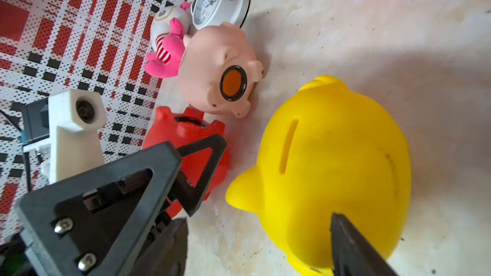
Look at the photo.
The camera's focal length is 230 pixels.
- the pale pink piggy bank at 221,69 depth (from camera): 29.0 cm
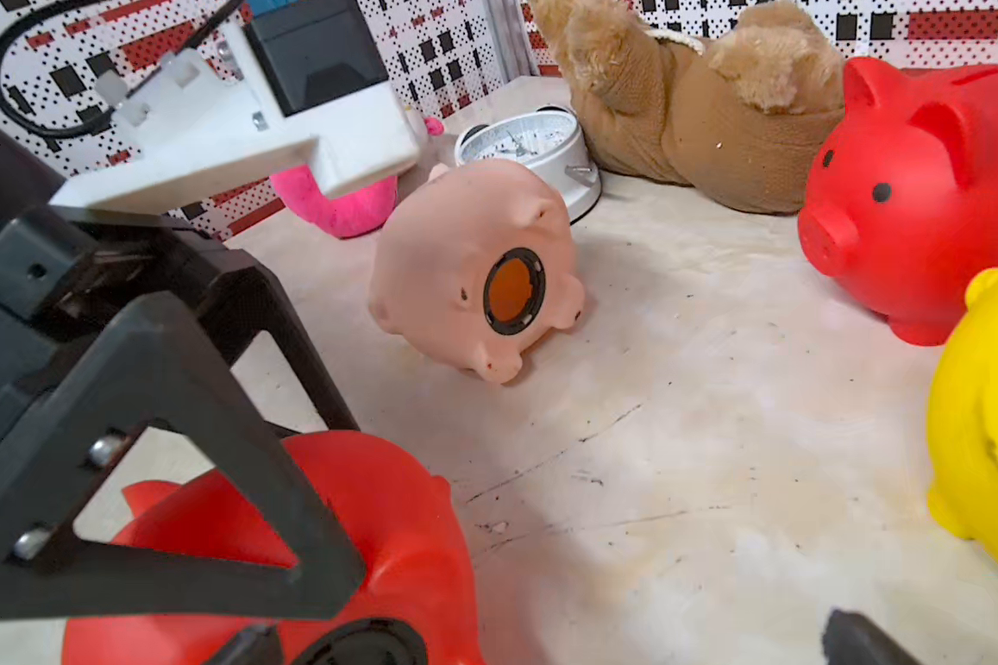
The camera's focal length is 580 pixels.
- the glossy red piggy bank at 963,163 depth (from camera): 22.2 cm
